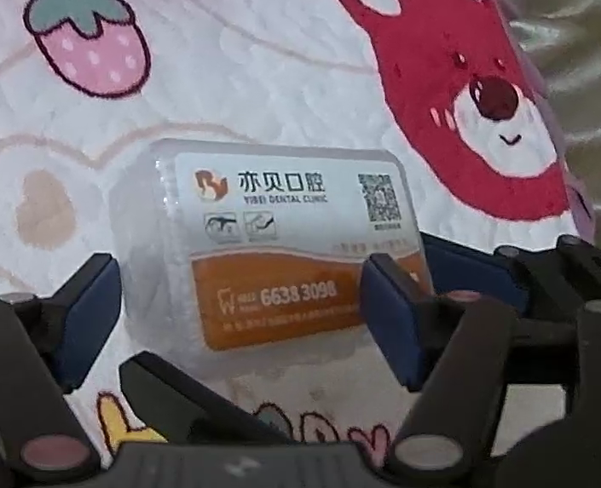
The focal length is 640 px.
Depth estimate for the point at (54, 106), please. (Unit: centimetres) 28.3cm
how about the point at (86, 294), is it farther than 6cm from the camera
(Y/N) Y
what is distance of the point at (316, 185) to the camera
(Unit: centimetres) 16.6cm
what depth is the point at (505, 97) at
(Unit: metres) 0.464m
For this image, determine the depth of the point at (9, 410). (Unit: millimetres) 70mm
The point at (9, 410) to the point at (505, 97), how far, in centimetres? 45.7cm
